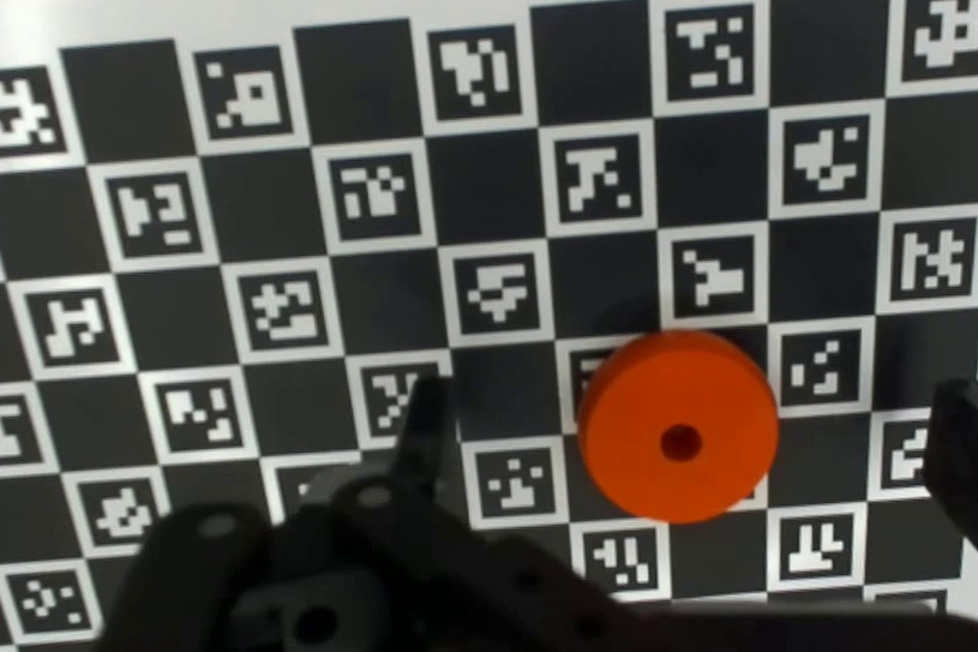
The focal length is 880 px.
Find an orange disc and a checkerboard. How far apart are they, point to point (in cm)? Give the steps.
Orange disc: pixel (677, 410), depth ≈ 16.0 cm
Checkerboard: pixel (181, 202), depth ≈ 15.8 cm
Offset in the image plane ≈ 9.7 cm
Depth offset = 16.0 − 15.8 = 0.2 cm
Total distance = √(offset in the image plane² + depth offset²) = √(9.7² + 0.2²) = 9.7 cm
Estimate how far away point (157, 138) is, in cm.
15.5
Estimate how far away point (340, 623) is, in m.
0.12
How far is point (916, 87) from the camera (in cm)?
15.2
